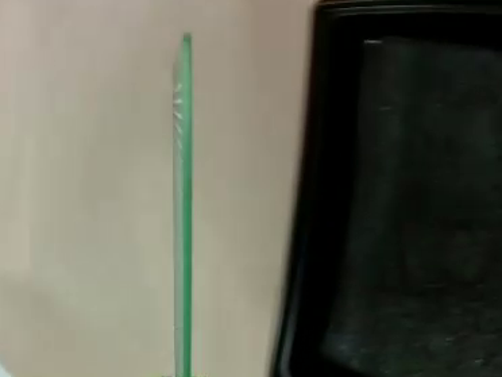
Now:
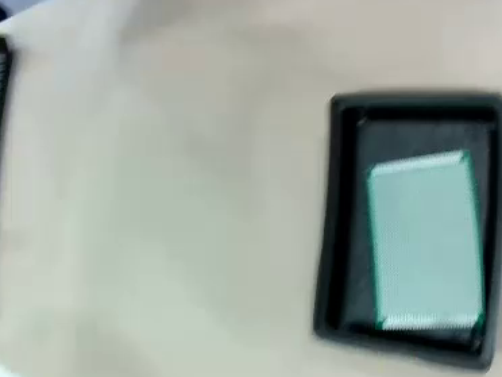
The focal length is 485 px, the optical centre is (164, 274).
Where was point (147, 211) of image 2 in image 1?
[97, 168]
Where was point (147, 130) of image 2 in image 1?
[98, 62]
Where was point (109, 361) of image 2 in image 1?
[64, 348]
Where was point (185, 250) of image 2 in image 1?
[135, 223]
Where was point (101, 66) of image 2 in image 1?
out of view
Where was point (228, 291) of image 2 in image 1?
[183, 285]
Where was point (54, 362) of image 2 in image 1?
[18, 338]
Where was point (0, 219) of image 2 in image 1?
out of view
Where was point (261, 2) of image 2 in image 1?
out of view
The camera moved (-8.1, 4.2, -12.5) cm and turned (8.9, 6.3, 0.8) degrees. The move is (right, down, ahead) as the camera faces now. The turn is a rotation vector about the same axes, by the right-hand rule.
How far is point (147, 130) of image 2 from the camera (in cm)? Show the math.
In image 1: (98, 62)
Lens distortion: too large to triangulate
Depth by eye ≈ 51.2 cm
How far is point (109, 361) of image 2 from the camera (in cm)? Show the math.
In image 1: (64, 348)
Lens distortion: small
Corrected for the turn = (64, 348) rotated by (-8.9, -6.3, -0.8) degrees = (3, 433)
Parallax in x = 3 - 109 = -106 px
Pixels from centre = 3 - 164 = -161 px
Depth = (focal length * move right - pixels from centre * move ahead) / parallax = (485 * (-8.1) - (-161) * (-12.5)) / (-106) = (-3928.5 - 2012.5) / (-106) = -5941 / (-106) = 56.0 cm
